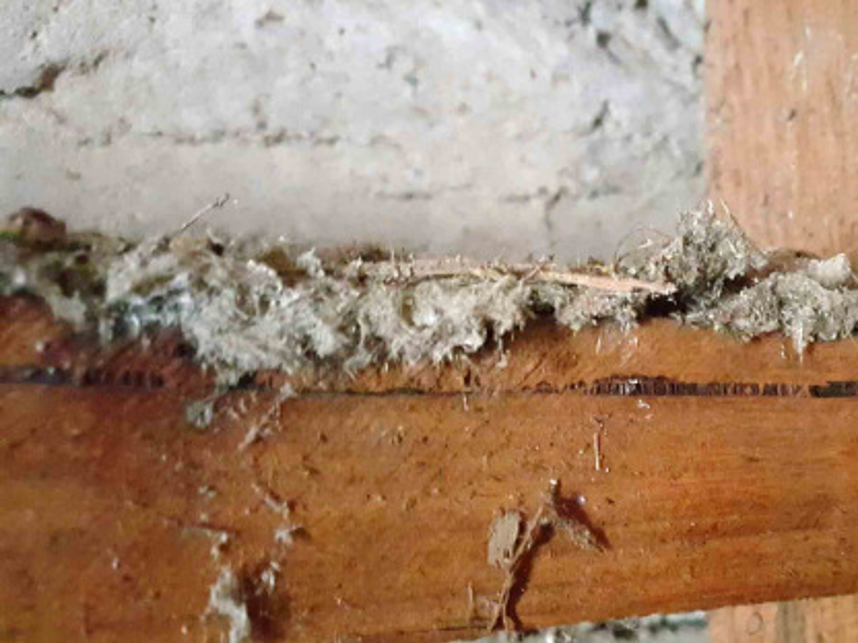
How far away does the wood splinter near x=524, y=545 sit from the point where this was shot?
283 millimeters
